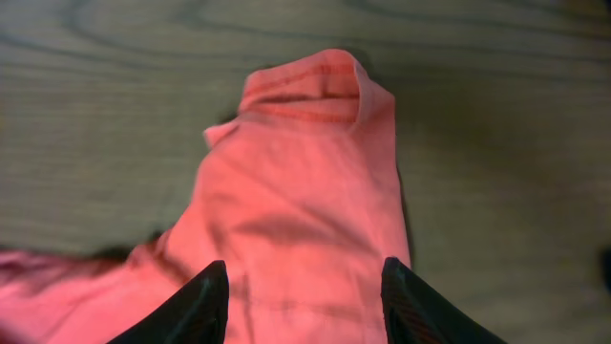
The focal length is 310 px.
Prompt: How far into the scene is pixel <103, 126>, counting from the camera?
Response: Approximately 25.2cm

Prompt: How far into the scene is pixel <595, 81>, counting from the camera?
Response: Approximately 21.1cm

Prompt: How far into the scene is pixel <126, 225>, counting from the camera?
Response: Approximately 24.4cm

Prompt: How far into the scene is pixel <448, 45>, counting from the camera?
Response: Approximately 22.4cm

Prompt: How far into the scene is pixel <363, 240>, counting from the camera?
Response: Approximately 22.2cm

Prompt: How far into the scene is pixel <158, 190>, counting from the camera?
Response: Approximately 24.3cm

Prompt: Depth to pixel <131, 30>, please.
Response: Approximately 25.4cm

